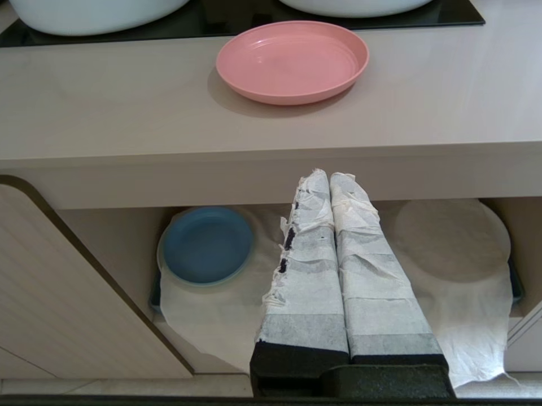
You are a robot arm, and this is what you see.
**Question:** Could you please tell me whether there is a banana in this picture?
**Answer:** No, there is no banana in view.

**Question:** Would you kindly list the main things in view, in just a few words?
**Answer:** Two plates, white pots, cooktop, countertop, cabinet, white cloth, gripper

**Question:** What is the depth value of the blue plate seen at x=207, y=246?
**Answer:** ~84.2 cm.

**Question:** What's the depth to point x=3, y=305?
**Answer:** ~75.4 cm.

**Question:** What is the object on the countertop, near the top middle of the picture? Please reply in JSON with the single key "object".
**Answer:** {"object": "pink plate"}

